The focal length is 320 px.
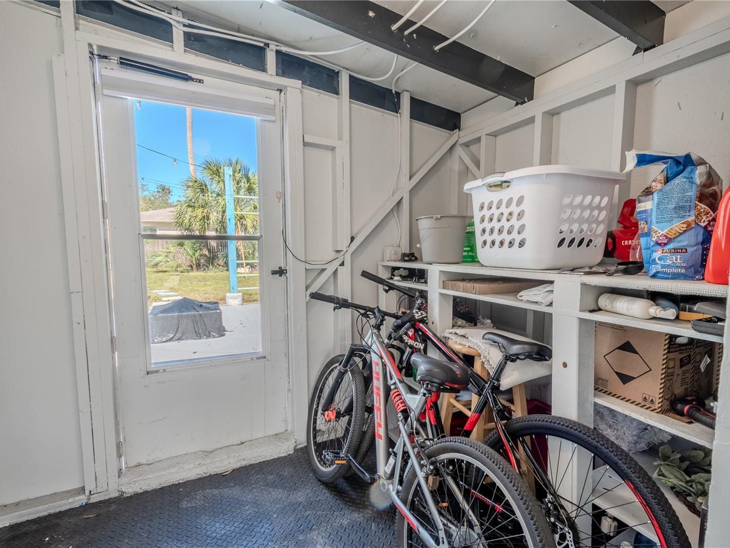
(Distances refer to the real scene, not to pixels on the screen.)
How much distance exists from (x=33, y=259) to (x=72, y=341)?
1.32ft

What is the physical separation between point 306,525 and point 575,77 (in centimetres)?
254

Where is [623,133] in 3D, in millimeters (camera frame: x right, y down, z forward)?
(1163, -630, 1435)

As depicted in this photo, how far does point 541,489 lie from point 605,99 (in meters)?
1.78

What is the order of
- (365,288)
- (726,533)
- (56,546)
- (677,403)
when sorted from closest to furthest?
(726,533) → (677,403) → (56,546) → (365,288)

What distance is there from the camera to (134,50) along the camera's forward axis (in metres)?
1.44

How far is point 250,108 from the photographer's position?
5.68 feet

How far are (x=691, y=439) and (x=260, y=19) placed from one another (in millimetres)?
2260

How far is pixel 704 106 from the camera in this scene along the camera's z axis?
4.15ft

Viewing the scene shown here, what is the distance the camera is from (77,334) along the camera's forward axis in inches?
56.8

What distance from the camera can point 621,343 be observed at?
3.57ft

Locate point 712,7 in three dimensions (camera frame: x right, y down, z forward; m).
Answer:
(1.31, -1.00, 1.20)

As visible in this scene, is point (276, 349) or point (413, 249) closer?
point (276, 349)

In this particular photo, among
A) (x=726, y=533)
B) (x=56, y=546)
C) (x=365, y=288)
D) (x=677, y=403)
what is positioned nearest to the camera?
(x=726, y=533)

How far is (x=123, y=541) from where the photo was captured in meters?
1.31

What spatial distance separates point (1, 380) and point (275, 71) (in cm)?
196

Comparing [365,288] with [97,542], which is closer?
[97,542]

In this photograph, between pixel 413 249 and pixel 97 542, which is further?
pixel 413 249

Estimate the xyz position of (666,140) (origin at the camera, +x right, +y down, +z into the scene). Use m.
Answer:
(1.31, -0.58, 1.39)

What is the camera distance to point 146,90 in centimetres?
152

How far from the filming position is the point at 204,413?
178 cm

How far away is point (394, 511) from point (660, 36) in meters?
2.38

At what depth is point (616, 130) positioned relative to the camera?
146 cm
